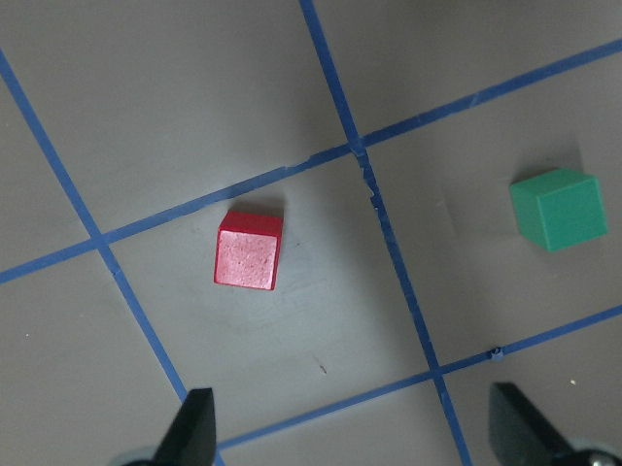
Would you say the point at (x=296, y=263) sits under 500mm away from the camera? (Y/N) Y
quick q: the point at (x=25, y=267) under 200mm from the cam? (Y/N) N
Along the viewing direction, how far away is the point at (x=9, y=281)? No need to be exact. Reply in plain English. The distance between the lens and the point at (x=9, y=281) is 401mm.
At what distance from the camera does the point at (x=66, y=413) appear? No need to be exact. Reply in plain English. The camera depth at the point at (x=66, y=413) is 444mm.
What depth would a depth sensor at the camera report for the point at (x=26, y=43)? No need to be exact. Reply in plain English. The camera depth at the point at (x=26, y=43) is 344mm.
